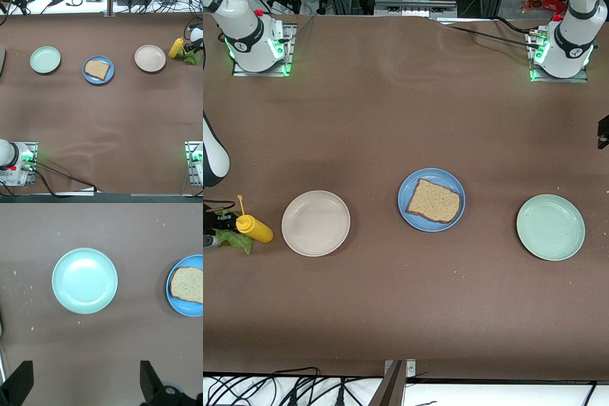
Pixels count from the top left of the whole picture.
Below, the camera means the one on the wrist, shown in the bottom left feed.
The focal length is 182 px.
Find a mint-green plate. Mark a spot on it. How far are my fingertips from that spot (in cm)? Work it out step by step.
Where the fingertips would meet: pixel (87, 364), depth ≈ 16.4 cm
Mint-green plate: pixel (85, 280), depth ≈ 56.7 cm
Forward = object depth - fingertip depth = 56.7 - 16.4 = 40.3 cm
Right of the fingertips ≈ -3.1 cm
Down from the fingertips ≈ -10.9 cm
Straight-line distance = √(forward² + right² + down²) = √(40.3² + (-3.1)² + (-10.9)²) = 41.9 cm
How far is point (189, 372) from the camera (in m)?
0.644
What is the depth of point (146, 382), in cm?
12.6
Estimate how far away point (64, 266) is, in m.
0.551
